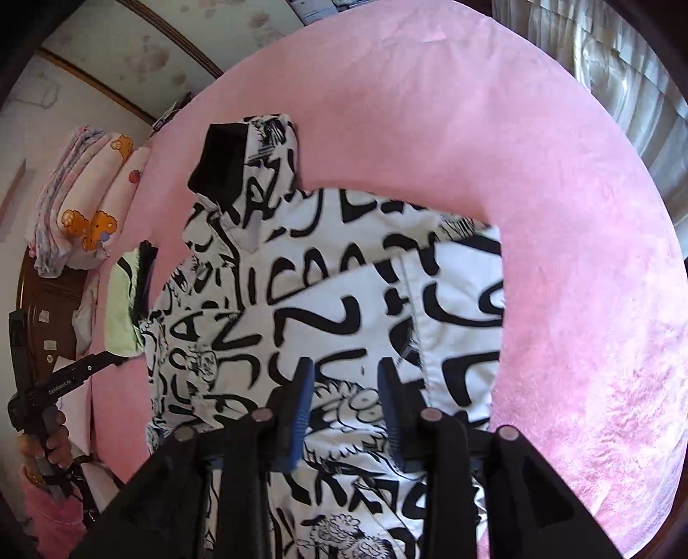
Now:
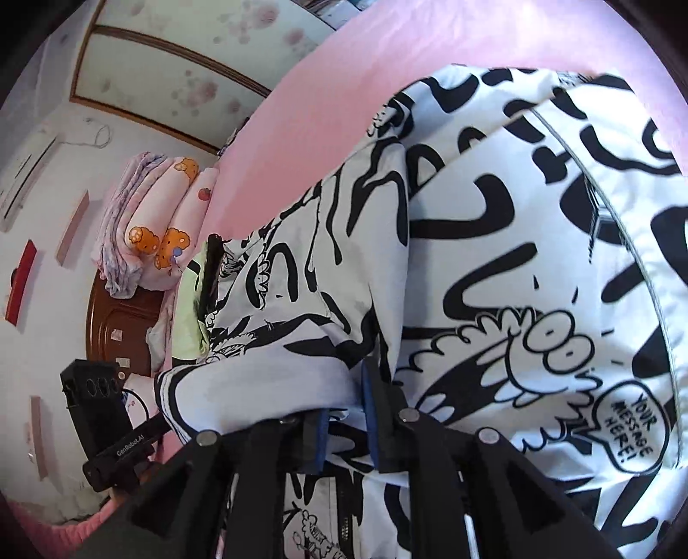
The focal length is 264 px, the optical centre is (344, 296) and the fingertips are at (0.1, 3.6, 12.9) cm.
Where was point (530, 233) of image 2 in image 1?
[365, 343]
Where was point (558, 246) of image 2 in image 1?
[380, 355]
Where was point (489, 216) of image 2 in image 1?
[345, 323]
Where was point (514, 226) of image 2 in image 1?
[357, 336]
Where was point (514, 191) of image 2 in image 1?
[364, 314]
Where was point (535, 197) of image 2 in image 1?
[375, 322]
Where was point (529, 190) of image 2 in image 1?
[374, 316]
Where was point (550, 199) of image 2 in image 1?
[384, 326]
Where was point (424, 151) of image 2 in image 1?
[316, 256]
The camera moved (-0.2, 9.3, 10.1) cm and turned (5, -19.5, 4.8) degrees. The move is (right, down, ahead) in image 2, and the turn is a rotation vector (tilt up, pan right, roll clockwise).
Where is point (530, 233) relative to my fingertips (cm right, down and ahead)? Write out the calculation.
In image 1: (365, 343)
Lens distortion: too large to triangulate
Depth by eye ≈ 12.5 cm
Right of the camera ≈ 11.0 cm
Down from the camera ≈ -3.7 cm
From the fingertips = (right, down, depth) - fingertips = (11.0, -3.7, 12.5) - (0.1, 3.6, 12.9) = (10.9, -7.3, -0.4) cm
Is that point where the fingertips would close? no
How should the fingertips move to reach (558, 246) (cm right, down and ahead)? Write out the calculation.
In image 1: (380, 355)
Lens distortion: too large to triangulate
Depth by eye ≈ 11.2 cm
Right of the camera ≈ 12.3 cm
Down from the camera ≈ -2.8 cm
From the fingertips = (right, down, depth) - fingertips = (12.3, -2.8, 11.2) - (0.1, 3.6, 12.9) = (12.2, -6.4, -1.7) cm
Is that point where the fingertips would close? no
